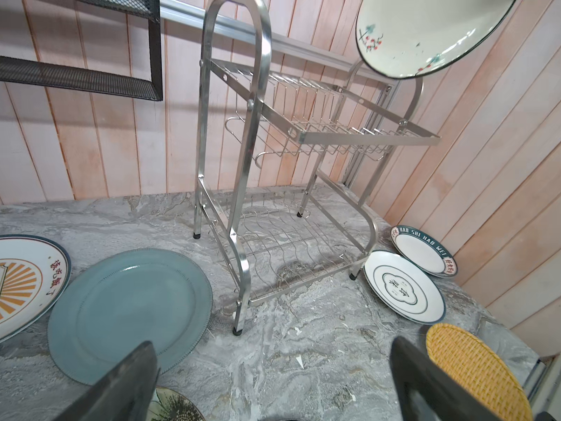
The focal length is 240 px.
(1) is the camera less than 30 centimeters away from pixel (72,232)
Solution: No
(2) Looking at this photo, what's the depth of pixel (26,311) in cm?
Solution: 32.9 centimeters
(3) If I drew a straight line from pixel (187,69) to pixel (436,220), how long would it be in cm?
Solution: 81.7 centimeters
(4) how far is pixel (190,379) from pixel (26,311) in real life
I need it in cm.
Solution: 26.1 centimeters
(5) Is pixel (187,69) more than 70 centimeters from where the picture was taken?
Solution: No
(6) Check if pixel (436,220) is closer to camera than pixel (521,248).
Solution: No
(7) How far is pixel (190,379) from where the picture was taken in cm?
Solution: 32.6 centimeters
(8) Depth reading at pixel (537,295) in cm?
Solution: 60.0 centimeters
